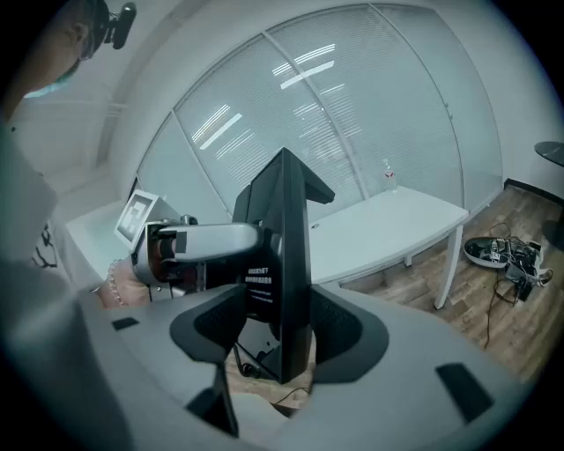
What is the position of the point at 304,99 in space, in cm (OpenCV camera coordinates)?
(15.7, -87.7, 74.2)

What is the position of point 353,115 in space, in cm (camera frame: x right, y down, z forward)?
(50.5, -76.0, 72.5)

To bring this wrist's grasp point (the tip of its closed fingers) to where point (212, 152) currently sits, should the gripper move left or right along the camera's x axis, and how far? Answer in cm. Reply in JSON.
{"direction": "left", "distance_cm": 59.0}

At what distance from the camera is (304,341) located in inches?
3.62

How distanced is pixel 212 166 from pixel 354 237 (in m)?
1.201

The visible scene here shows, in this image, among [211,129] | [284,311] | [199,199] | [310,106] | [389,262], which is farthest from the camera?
[199,199]

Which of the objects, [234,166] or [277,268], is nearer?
[277,268]

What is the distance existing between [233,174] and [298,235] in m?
1.109

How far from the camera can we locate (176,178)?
1.122 meters

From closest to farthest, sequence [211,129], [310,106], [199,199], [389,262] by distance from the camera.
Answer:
[389,262], [310,106], [211,129], [199,199]

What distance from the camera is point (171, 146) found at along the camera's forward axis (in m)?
1.001

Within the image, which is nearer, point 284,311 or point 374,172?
point 284,311

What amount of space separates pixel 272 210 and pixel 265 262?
0.047 metres

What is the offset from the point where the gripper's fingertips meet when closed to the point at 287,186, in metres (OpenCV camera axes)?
(0.012, -0.087, 0.012)

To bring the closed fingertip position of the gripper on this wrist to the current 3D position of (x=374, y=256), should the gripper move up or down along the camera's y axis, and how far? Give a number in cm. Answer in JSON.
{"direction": "down", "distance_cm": 7.9}

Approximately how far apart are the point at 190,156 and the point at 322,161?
3.819 ft

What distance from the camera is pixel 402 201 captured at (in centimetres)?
63.6

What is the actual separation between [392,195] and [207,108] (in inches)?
62.96

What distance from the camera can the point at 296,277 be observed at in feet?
0.332

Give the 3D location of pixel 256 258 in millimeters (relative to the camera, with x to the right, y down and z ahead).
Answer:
(-24, 33, 119)

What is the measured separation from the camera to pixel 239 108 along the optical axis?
0.822 m

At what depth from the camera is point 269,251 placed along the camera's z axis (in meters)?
0.111

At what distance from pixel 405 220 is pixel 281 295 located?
28.36 inches

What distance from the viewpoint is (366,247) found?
1.724 ft

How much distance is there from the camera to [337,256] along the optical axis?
57.8cm

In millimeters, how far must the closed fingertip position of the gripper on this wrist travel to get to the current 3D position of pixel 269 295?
9
